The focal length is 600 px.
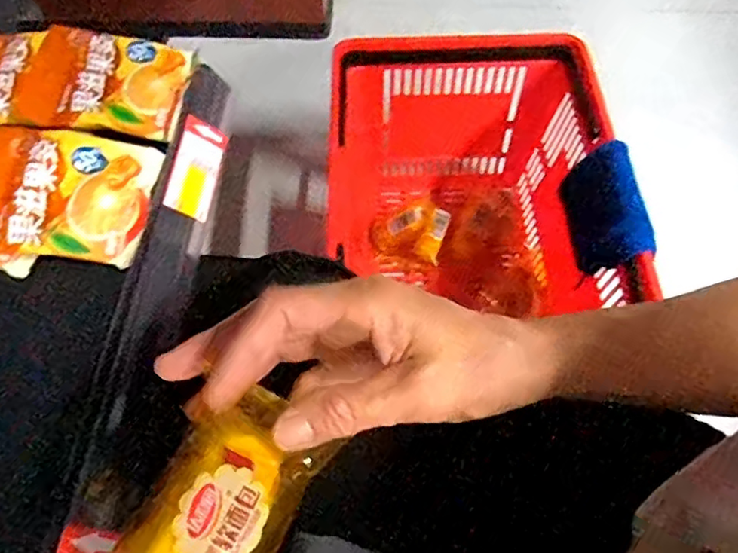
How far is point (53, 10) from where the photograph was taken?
1.00 meters

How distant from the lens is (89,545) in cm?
34.0

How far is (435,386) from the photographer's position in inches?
10.35

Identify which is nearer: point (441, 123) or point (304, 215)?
point (441, 123)

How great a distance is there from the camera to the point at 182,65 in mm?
495

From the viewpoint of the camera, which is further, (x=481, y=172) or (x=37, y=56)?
(x=481, y=172)

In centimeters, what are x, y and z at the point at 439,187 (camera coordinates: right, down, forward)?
(10.9, -13.8, 94.0)

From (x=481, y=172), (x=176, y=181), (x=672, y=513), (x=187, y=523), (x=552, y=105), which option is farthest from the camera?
(x=481, y=172)

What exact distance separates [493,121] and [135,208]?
1.911ft

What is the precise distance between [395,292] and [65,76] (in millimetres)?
363

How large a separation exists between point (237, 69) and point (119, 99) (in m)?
0.73

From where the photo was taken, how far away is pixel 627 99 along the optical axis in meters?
1.22

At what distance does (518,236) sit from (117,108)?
1.961ft

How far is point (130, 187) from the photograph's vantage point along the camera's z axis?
1.426 ft

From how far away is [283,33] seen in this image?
1099mm

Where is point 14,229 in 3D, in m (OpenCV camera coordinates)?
(-0.242, -0.032, 0.401)

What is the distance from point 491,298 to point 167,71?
18.42 inches

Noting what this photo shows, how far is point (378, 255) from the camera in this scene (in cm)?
87.3

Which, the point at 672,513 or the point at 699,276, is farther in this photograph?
the point at 699,276

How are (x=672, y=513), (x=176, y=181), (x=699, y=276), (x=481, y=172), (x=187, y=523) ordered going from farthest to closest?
(x=699, y=276)
(x=481, y=172)
(x=176, y=181)
(x=672, y=513)
(x=187, y=523)

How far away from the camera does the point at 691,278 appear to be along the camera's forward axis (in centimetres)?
119.9

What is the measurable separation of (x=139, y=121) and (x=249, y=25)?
699 mm

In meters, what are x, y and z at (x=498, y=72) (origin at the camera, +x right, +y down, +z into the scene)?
(0.170, -0.268, 0.789)
